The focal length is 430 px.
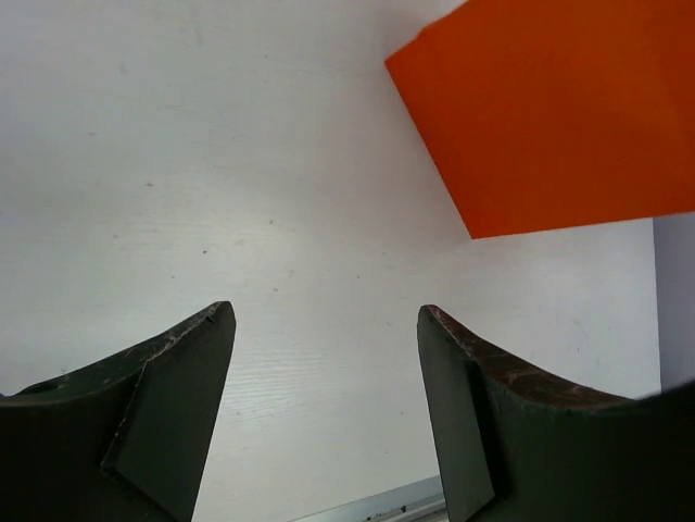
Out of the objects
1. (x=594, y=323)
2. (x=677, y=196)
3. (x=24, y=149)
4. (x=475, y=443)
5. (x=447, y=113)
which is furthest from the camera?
(x=594, y=323)

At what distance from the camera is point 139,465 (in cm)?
8.3

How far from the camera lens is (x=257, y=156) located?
1.131ft

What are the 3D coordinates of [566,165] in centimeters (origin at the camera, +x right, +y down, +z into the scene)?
(18.2, -8.0, 34.0)

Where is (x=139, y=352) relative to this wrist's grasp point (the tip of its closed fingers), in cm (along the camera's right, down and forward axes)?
(-4.1, 0.4, -5.1)

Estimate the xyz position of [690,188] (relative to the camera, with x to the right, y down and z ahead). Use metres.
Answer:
(0.238, -0.052, 0.286)

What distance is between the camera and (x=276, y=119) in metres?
0.354

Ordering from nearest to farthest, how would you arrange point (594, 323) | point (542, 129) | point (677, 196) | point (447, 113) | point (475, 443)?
point (475, 443) < point (677, 196) < point (542, 129) < point (447, 113) < point (594, 323)

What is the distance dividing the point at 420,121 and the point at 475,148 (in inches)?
2.53

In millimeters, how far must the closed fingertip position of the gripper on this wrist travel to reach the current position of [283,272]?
207

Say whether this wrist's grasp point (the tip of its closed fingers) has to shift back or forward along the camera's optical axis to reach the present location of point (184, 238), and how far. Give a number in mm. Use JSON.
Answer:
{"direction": "forward", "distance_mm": 163}

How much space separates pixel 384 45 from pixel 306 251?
22.4 cm

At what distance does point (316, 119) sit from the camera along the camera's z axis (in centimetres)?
37.4

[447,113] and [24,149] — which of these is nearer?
[24,149]

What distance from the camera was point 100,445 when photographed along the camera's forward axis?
0.070 meters

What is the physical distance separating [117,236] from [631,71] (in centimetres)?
35.2

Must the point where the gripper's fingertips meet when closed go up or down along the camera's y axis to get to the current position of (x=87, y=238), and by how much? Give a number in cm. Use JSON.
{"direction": "up", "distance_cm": 3.4}

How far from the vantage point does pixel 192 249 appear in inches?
12.40

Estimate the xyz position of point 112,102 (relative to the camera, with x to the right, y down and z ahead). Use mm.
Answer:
(-157, -112, 291)

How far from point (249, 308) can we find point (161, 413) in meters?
0.244

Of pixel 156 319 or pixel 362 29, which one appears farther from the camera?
pixel 362 29

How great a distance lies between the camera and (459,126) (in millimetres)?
392

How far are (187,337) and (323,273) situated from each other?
10.36 inches

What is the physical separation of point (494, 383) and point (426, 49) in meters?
0.365

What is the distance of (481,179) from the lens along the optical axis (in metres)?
0.411

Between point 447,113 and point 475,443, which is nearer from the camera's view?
point 475,443

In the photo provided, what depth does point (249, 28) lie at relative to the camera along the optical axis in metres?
0.345
